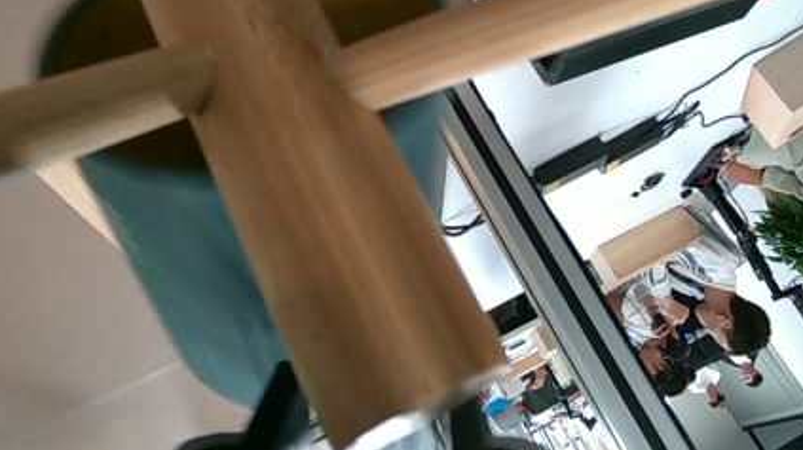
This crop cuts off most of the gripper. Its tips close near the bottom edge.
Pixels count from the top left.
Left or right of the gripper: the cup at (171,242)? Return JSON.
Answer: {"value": "left"}
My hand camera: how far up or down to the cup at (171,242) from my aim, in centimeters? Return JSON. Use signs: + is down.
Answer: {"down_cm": -4.9}
